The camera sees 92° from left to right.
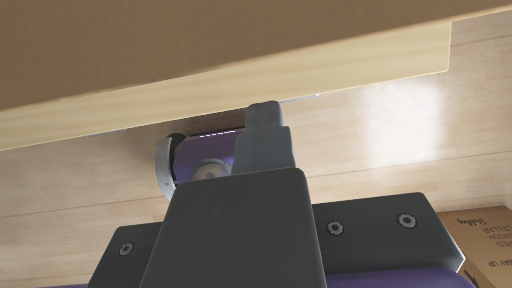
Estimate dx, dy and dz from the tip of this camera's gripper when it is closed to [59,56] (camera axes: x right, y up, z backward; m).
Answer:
(-0.132, 0.041, -0.001)

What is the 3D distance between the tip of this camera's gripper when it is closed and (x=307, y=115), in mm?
1185

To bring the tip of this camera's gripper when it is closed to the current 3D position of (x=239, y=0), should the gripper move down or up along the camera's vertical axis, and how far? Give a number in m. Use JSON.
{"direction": "up", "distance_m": 0.069}

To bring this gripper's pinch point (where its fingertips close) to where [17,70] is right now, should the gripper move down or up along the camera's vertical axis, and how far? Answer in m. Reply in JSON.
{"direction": "up", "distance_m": 0.033}

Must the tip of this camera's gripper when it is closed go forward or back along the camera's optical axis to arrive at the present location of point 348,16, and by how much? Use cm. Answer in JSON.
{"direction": "back", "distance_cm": 3.1}

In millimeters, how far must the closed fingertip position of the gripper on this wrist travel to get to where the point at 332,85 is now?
294

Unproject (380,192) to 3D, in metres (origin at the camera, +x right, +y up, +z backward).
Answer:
(0.716, -0.279, -1.432)

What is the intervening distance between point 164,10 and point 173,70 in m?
0.046

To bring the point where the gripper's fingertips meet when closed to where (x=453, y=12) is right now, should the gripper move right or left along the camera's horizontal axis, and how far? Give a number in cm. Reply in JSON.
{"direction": "right", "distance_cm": 8.6}

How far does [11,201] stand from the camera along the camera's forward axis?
1.689m

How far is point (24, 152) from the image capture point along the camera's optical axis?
1.537 m

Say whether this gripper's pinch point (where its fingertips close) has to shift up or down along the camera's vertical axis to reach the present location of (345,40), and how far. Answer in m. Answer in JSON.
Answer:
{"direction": "up", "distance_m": 0.037}

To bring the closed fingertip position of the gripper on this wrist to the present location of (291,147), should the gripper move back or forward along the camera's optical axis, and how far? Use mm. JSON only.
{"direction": "back", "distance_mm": 46}

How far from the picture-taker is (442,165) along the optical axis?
4.404 ft

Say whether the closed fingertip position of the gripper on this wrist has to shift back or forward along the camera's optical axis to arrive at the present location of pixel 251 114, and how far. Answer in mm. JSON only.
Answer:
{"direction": "back", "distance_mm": 19}

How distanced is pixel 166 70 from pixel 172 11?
0.139 ft

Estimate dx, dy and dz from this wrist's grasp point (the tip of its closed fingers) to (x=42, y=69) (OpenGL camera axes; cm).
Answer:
(-14.2, 3.3, 0.0)

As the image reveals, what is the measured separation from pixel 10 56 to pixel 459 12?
0.265 metres

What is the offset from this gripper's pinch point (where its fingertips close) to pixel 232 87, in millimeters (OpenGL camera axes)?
(-47, 82, -270)

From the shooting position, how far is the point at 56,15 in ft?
0.564
